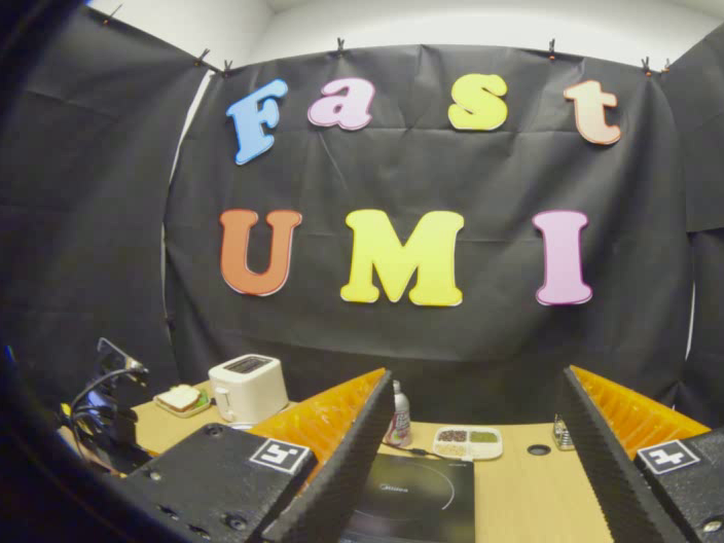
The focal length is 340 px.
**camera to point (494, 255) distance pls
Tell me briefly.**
Somewhere near 0.872m.

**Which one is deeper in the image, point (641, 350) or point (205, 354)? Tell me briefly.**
Point (205, 354) is further.

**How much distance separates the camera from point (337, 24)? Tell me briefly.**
Point (337, 24) sits about 1.619m away.

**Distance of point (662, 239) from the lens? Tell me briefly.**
It's 0.666m away.

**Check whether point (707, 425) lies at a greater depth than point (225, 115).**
No.

